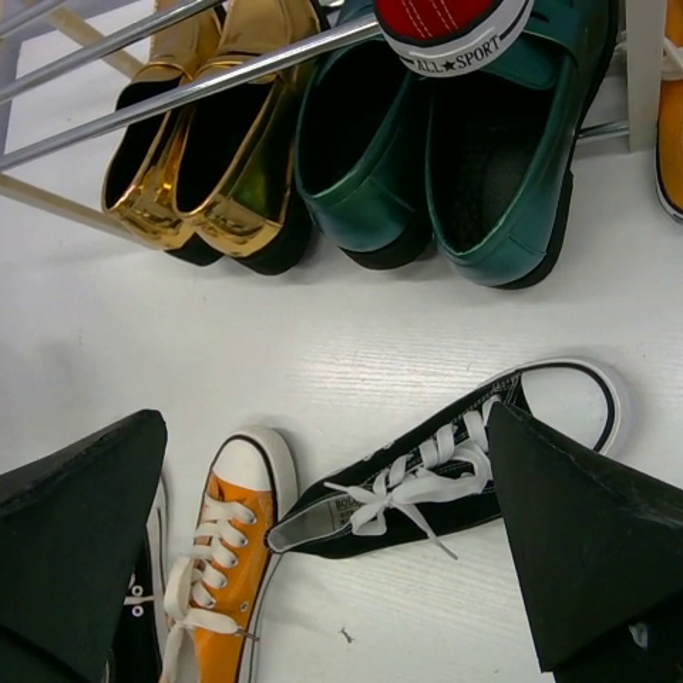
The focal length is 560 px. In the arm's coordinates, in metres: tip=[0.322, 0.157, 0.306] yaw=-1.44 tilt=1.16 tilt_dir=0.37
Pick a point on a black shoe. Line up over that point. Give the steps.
Black shoe: at (377, 504)
Spot straight below the gripper: (533, 450)
Offset right in the picture ≈ -0.081 m
Offset up in the picture ≈ -0.034 m
Picture right, in the arm's axes = (cos(yaw), sin(yaw)) = (cos(-1.44), sin(-1.44)) = (0.130, -0.991)
Picture up, in the arm's axes = (-sin(yaw), cos(yaw)) = (0.991, 0.130)
Move = offset right × picture right + offset up × picture up = -0.081 × (0.130, -0.991) + (-0.034) × (0.991, 0.130) = (-0.044, 0.076) m
New position = tip + move = (0.322, 0.157) + (-0.044, 0.076) = (0.278, 0.233) m
Length of the move = √((-0.044)² + 0.076²) = 0.088 m
Lined up to begin with (within 0.02 m)? 0.088 ≥ 0.02, so no
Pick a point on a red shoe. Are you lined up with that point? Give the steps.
Red shoe: at (444, 39)
Spot straight below the gripper: (533, 450)
Offset right in the picture ≈ 0.023 m (as if seen from straight overhead; perspective puts the point's pixel left of the landing spot)
Offset up in the picture ≈ 0.148 m
Picture right, in the arm's axes = (cos(yaw), sin(yaw)) = (cos(-1.44), sin(-1.44)) = (0.130, -0.991)
Picture up, in the arm's axes = (-sin(yaw), cos(yaw)) = (0.991, 0.130)
Move = offset right × picture right + offset up × picture up = 0.023 × (0.130, -0.991) + 0.148 × (0.991, 0.130) = (0.150, -0.004) m
New position = tip + move = (0.322, 0.157) + (0.150, -0.004) = (0.472, 0.153) m
Length of the move = √(0.150² + (-0.004)²) = 0.150 m
Lined up (within 0.02 m)? 0.150 ≥ 0.02, so no
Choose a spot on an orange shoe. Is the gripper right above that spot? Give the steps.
Orange shoe: at (216, 586)
Spot straight below the gripper: (533, 450)
Offset right in the picture ≈ -0.225 m
Offset up in the picture ≈ -0.098 m
Picture right, in the arm's axes = (cos(yaw), sin(yaw)) = (cos(-1.44), sin(-1.44)) = (0.130, -0.991)
Picture up, in the arm's axes = (-sin(yaw), cos(yaw)) = (0.991, 0.130)
Move = offset right × picture right + offset up × picture up = -0.225 × (0.130, -0.991) + (-0.098) × (0.991, 0.130) = (-0.126, 0.210) m
New position = tip + move = (0.322, 0.157) + (-0.126, 0.210) = (0.196, 0.367) m
Length of the move = √((-0.126)² + 0.210²) = 0.245 m
Lined up (within 0.02 m)? 0.245 ≥ 0.02, so no
